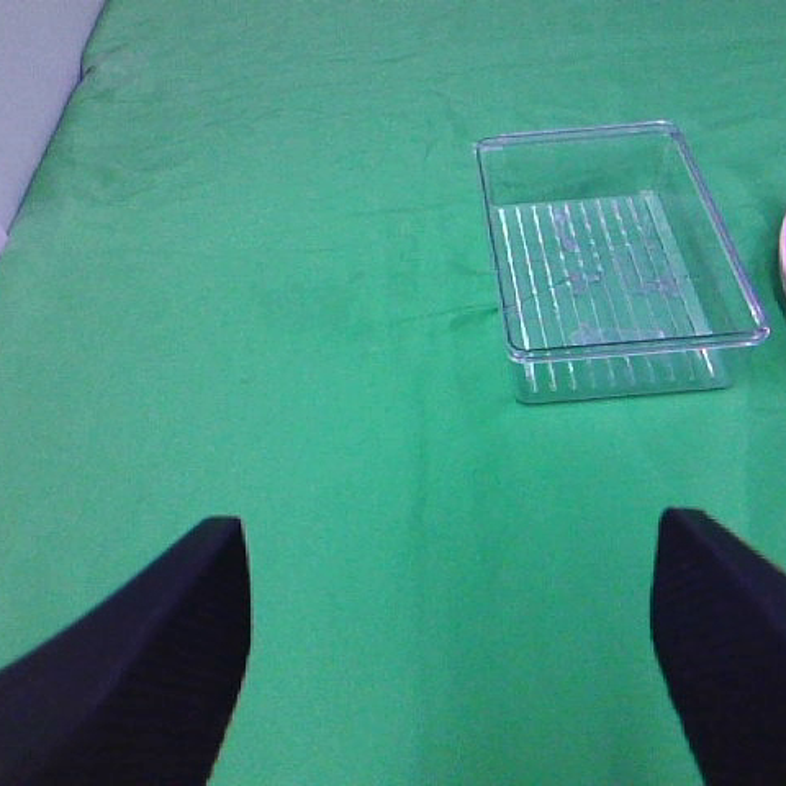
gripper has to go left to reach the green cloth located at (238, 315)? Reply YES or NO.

YES.

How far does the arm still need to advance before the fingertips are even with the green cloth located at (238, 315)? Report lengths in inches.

Estimated 14.6 in.

